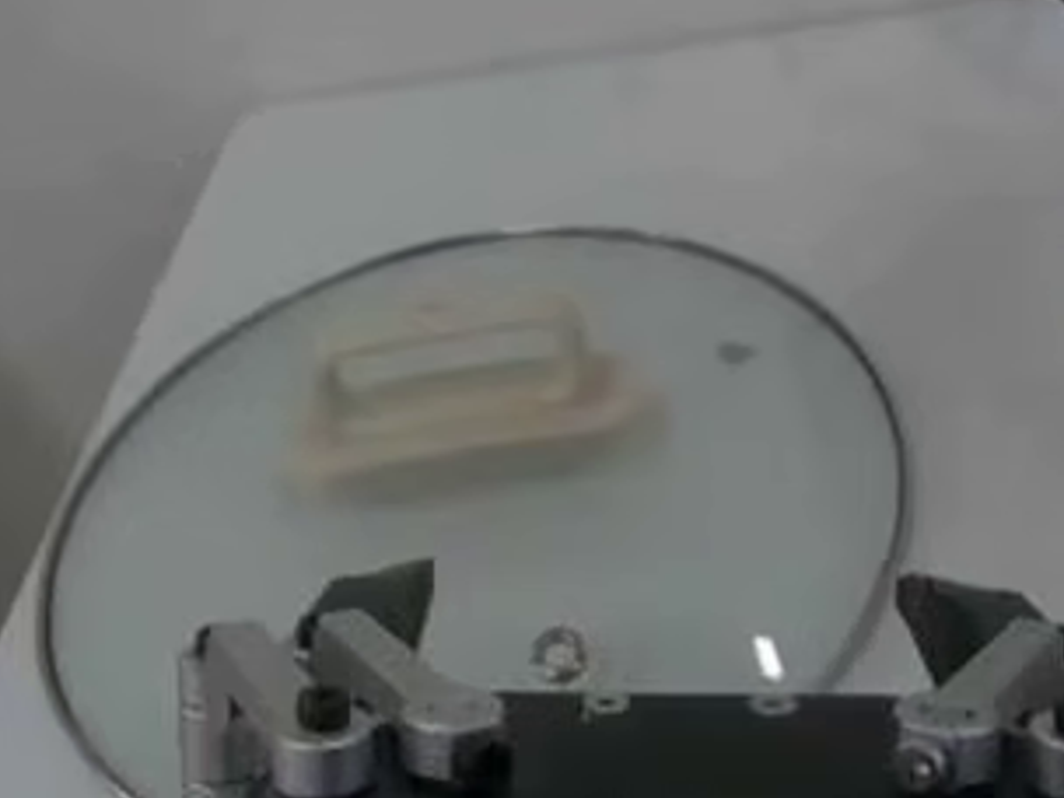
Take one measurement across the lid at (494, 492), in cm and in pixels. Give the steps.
True span ~ 28.1 cm
Edges: (45, 587), (891, 410)
Span in pixels = sqrt((891 - 45)**2 + (587 - 410)**2) = 864 px
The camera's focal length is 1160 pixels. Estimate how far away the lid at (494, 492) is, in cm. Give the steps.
Depth = focal length * true span / span in pixels = 1160 * 28.1 / 864 = 37.7 cm
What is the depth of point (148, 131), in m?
0.646
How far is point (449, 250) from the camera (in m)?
0.493
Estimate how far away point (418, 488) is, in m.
0.381
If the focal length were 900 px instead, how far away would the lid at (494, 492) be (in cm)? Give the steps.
Depth = focal length * true span / span in pixels = 900 * 28.1 / 864 = 29.3 cm
